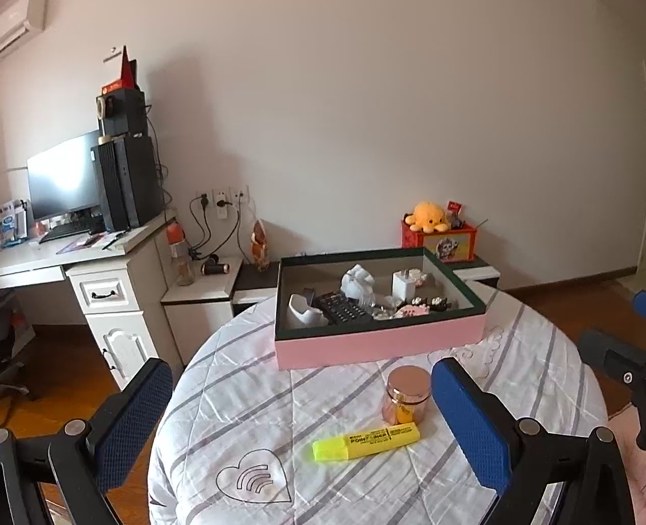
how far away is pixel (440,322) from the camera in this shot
Estimated at 371 millimeters.
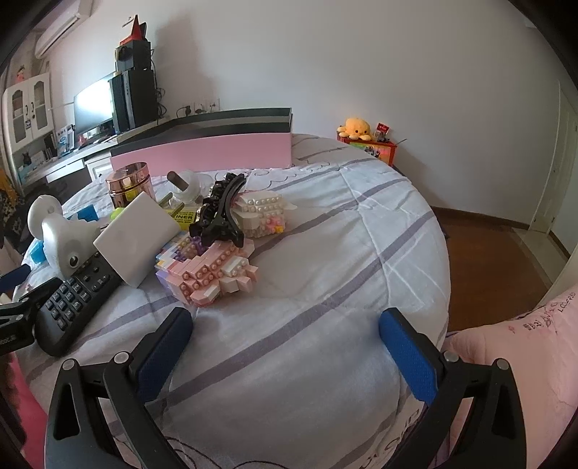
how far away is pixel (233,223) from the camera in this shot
Estimated at 117 millimeters.
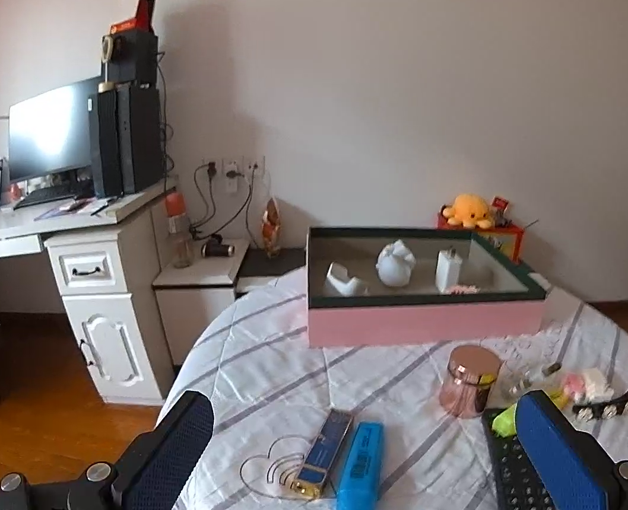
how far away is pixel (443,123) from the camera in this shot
Estimated at 1375 millimeters.
